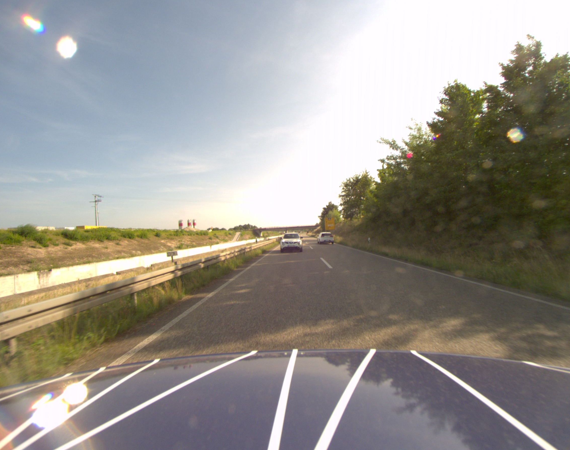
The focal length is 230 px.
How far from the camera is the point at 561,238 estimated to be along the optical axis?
819 cm

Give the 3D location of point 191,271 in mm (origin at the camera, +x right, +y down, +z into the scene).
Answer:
(-2889, 1460, 7326)

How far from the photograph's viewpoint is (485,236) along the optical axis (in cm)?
1099

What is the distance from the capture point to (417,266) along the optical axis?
32.5ft

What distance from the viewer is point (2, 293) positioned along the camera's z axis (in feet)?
82.3

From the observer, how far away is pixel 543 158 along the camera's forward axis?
919 cm

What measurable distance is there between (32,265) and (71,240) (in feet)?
43.1

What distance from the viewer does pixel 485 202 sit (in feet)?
38.4

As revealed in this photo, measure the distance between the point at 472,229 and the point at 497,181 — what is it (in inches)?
122

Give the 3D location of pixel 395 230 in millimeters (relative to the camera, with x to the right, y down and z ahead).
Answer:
(11401, 546, 23077)

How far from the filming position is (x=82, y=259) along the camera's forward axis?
1753 inches

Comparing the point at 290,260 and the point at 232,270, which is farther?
the point at 290,260

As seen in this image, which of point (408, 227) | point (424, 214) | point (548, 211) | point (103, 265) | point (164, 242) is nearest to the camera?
point (548, 211)

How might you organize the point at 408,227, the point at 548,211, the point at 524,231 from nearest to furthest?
1. the point at 548,211
2. the point at 524,231
3. the point at 408,227

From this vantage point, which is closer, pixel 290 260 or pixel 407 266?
pixel 407 266

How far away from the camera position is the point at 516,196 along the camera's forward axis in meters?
9.84

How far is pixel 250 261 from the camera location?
13642 millimetres

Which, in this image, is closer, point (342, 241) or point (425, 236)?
point (425, 236)

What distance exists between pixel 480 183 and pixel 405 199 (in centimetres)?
699

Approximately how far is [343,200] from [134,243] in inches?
2252

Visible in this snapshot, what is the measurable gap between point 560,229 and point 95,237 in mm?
73571

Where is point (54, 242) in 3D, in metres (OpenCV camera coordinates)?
(-44.41, 3.48, 46.70)

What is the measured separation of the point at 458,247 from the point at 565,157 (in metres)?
5.54
